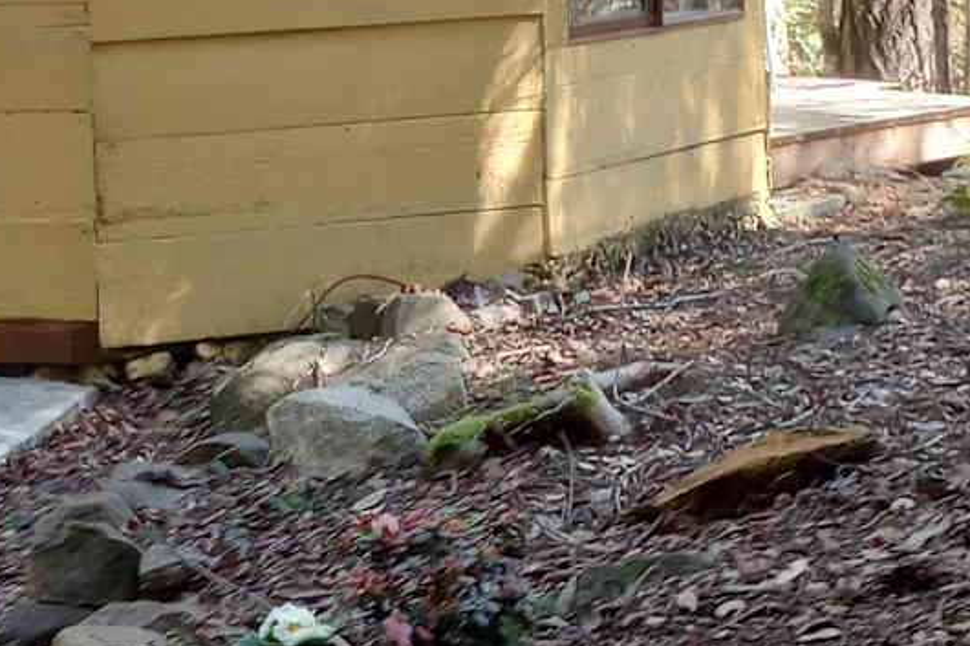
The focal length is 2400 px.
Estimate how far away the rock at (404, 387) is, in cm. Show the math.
Edge pixels: (346, 384), (470, 385)
Physical size ≈ 35.2 cm
Size in the image = sqrt((470 - 346)^2 + (385 - 384)^2) = 124 px
Depth = focal length * physical size / size in the image = 2400 * 35.2 / 124 = 681.3 cm
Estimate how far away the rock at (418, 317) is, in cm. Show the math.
Edge pixels: (378, 332), (471, 323)
Physical size ≈ 30.5 cm
Size in the image = sqrt((471 - 378)^2 + (332 - 323)^2) = 93 px
Depth = focal length * physical size / size in the image = 2400 * 30.5 / 93 = 787.1 cm
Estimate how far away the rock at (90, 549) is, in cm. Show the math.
Edge pixels: (26, 556), (142, 556)
Physical size ≈ 26.4 cm
Size in the image = 142 - 26 = 116 px
Depth = focal length * physical size / size in the image = 2400 * 26.4 / 116 = 546.2 cm
